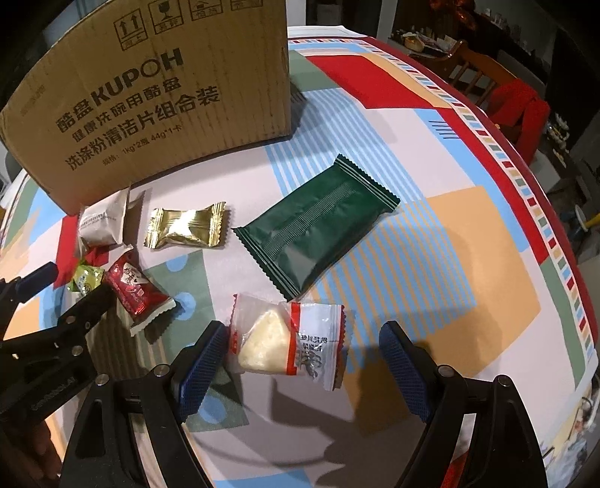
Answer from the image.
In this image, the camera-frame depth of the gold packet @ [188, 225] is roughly 13.3 centimetres.
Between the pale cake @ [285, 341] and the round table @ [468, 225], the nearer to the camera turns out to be the pale cake.
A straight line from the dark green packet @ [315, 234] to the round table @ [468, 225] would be 12.2 centimetres long.
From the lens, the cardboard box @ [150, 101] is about 9.5 centimetres away.
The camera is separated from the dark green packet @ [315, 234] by 12.8 centimetres.
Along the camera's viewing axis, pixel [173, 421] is 4.6 centimetres out.
